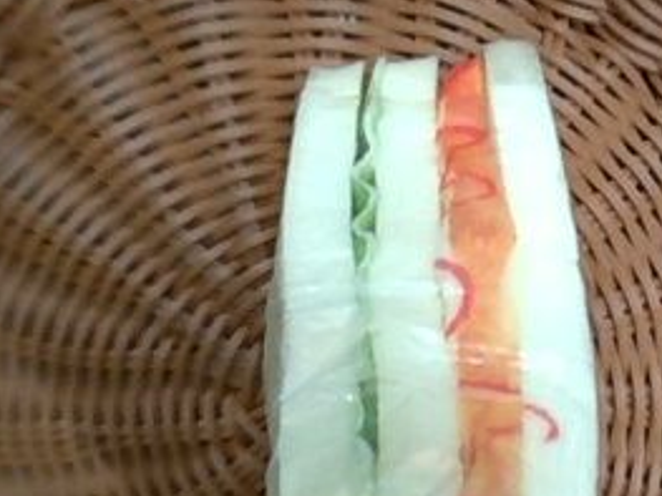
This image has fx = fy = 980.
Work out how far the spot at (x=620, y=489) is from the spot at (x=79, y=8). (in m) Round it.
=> That's roughly 0.17 m.
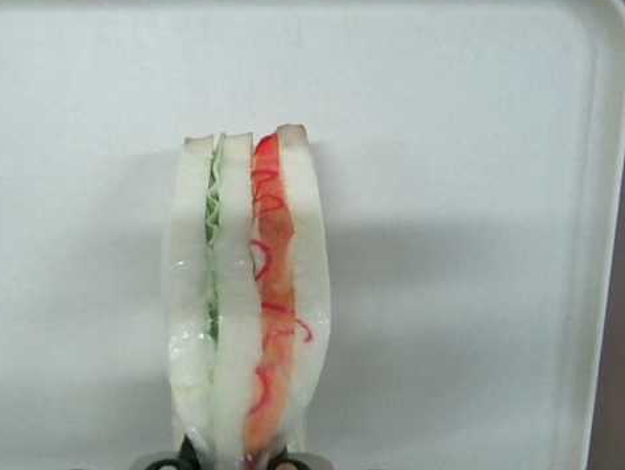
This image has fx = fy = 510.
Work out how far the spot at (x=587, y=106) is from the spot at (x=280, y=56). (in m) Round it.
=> That's roughly 0.15 m.
